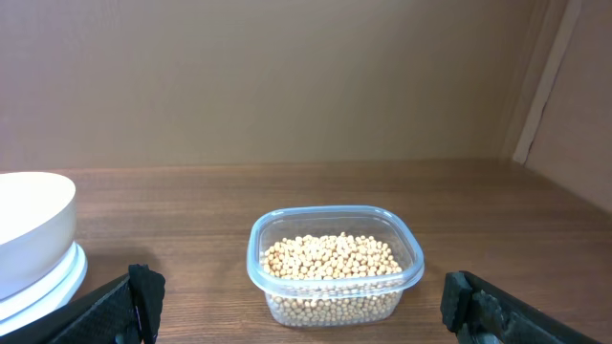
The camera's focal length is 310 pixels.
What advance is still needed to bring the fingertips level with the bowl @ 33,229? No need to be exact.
14 cm

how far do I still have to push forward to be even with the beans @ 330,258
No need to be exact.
18 cm

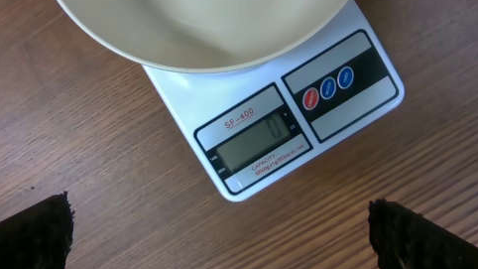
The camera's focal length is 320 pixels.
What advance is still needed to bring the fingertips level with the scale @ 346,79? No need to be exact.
14 cm

